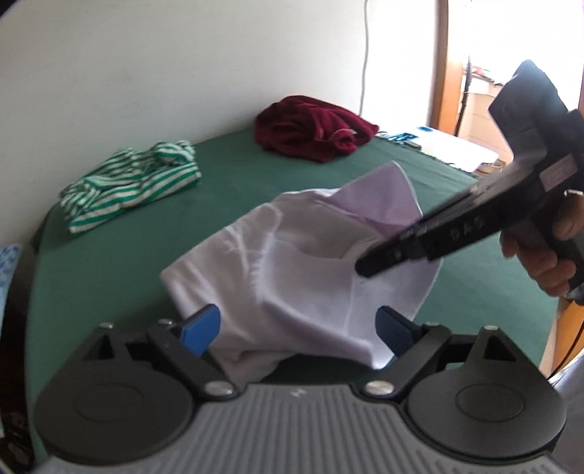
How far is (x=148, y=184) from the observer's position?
410 mm

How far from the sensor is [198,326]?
111 millimetres

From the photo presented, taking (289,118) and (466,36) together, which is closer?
(289,118)

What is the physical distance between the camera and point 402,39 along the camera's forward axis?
0.891 metres

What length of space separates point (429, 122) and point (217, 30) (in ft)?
4.190

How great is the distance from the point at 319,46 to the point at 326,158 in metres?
0.493

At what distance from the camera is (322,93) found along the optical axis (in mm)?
816

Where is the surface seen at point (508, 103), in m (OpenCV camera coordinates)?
(0.147, -0.093, 0.127)

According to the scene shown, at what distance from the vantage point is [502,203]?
105 mm

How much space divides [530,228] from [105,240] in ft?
1.540

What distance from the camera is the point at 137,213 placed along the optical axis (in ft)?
1.272

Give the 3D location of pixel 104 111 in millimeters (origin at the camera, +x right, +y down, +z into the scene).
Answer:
(-426, -284, 463)

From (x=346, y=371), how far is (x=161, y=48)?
0.698 meters

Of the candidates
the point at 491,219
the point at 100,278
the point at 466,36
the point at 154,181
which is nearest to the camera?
the point at 491,219

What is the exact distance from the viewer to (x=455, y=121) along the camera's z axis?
140.3cm

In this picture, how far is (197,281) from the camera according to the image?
21.0 centimetres

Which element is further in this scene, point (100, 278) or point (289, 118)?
point (289, 118)
